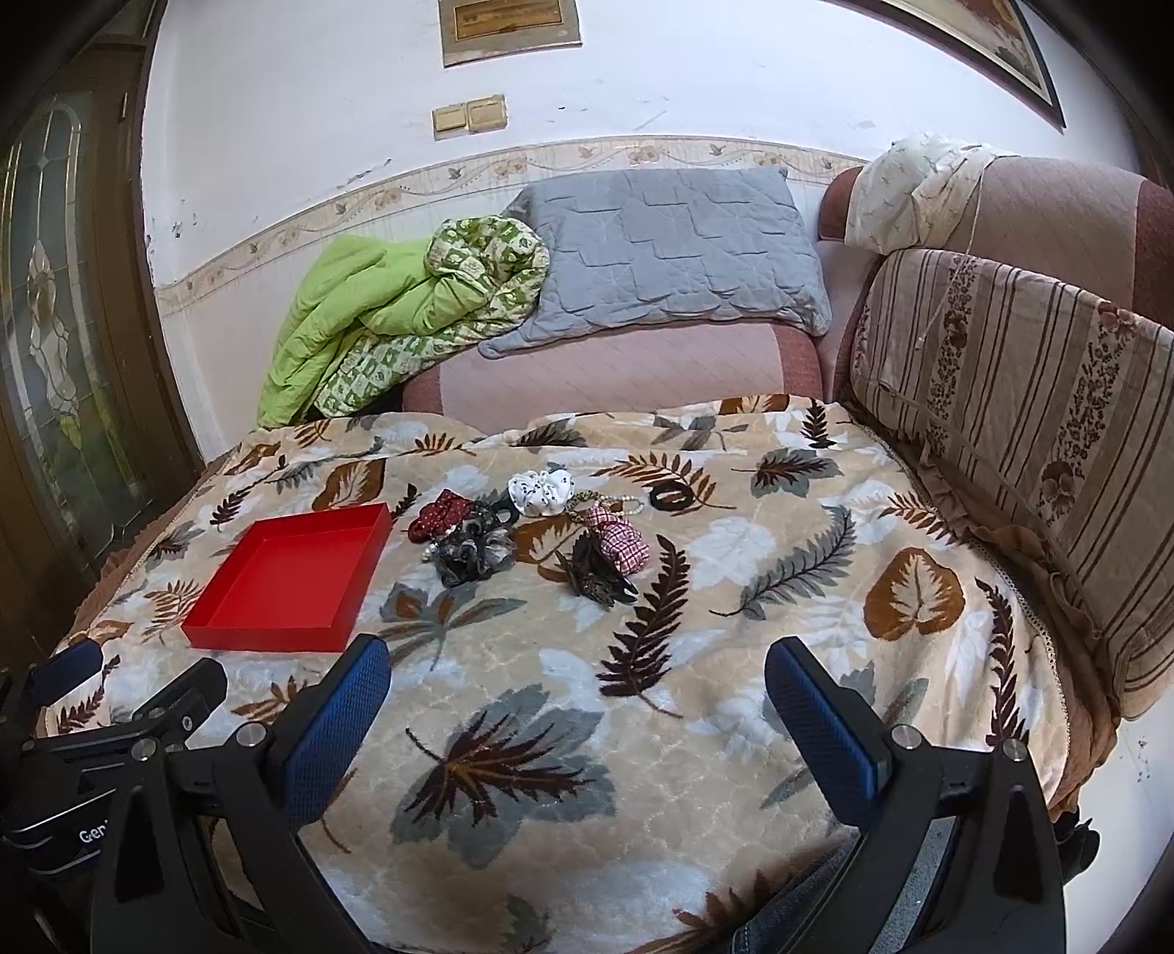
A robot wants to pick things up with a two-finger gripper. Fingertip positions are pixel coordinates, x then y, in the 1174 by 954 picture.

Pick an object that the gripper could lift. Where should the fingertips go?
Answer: [[508, 502], [577, 493]]

